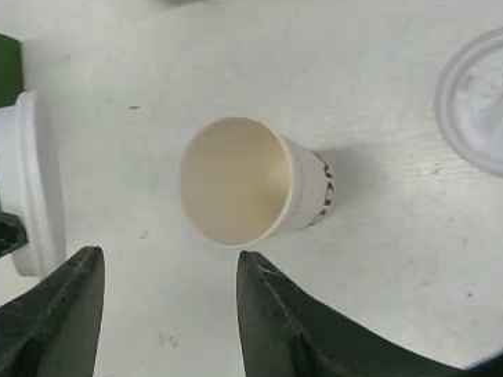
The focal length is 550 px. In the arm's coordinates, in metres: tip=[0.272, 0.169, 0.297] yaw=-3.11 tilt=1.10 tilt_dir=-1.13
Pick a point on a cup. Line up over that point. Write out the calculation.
Cup: at (253, 187)
Spot straight below the gripper: (431, 249)
Error right in the picture ≈ -0.123 m
Error up in the picture ≈ 0.049 m
Picture right, in the arm's axes = (cos(yaw), sin(yaw)) = (cos(-3.11), sin(-3.11)) = (-1.000, -0.032)
Picture up, in the arm's axes = (-sin(yaw), cos(yaw)) = (0.032, -1.000)
Move = error right · picture right + error up · picture up = -0.123 · (-1.000, -0.032) + 0.049 · (0.032, -1.000) = (0.125, -0.045) m
Target = tip + move = (0.272, 0.169) + (0.125, -0.045) = (0.397, 0.124) m
Length of the move = √(0.125² + (-0.045)²) = 0.133 m
Lined up before the move (within 0.02 m)? 0.133 ≥ 0.02, so no
